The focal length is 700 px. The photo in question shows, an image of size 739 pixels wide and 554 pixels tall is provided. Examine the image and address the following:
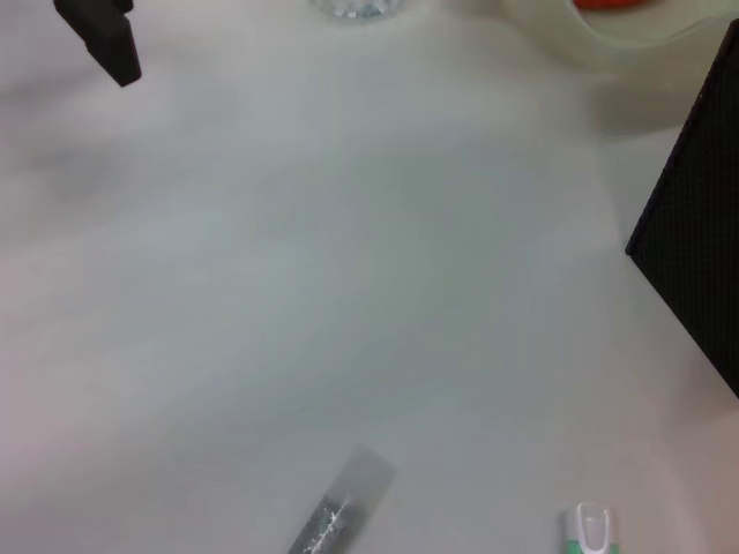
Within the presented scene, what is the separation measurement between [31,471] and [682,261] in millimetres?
233

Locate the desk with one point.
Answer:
(323, 253)

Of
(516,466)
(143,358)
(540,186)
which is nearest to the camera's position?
(516,466)

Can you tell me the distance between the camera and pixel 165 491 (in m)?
0.23

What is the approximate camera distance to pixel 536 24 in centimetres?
32.1

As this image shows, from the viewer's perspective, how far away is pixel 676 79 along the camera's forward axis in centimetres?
31.8

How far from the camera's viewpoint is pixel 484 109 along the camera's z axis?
1.038 ft

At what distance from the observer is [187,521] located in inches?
9.04

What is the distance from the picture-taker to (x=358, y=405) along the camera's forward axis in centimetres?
24.6

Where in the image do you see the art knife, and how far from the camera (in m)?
[592,530], 0.220 m

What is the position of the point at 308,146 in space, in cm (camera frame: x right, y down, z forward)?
(-3.0, -5.9, 31.0)

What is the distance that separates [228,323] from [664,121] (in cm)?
20.4

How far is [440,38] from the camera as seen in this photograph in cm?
34.1

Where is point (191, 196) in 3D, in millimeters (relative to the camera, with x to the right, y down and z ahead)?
(-79, -35, 299)

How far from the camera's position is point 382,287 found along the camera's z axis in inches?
10.65

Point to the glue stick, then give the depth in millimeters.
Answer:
(342, 508), 228 millimeters

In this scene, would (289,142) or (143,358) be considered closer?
(143,358)

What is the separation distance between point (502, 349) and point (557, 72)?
14.5cm

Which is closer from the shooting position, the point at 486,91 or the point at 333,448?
the point at 333,448

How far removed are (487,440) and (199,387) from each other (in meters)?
0.10
